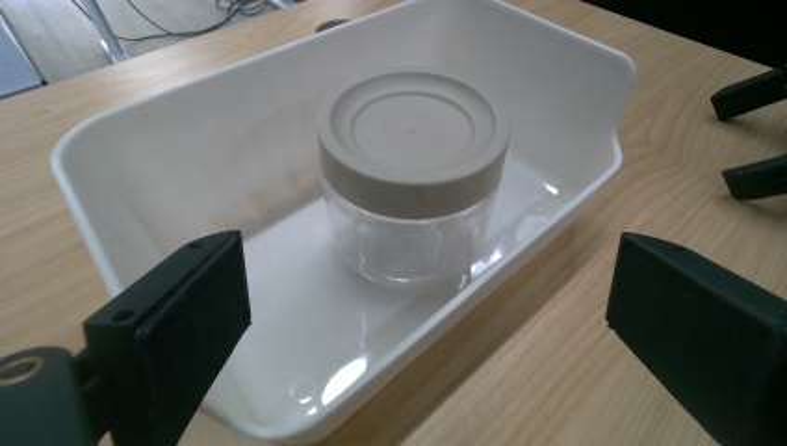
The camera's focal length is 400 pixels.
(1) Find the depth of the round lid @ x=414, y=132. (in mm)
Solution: 167 millimetres
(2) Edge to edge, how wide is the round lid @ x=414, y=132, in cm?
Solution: 7.1 centimetres
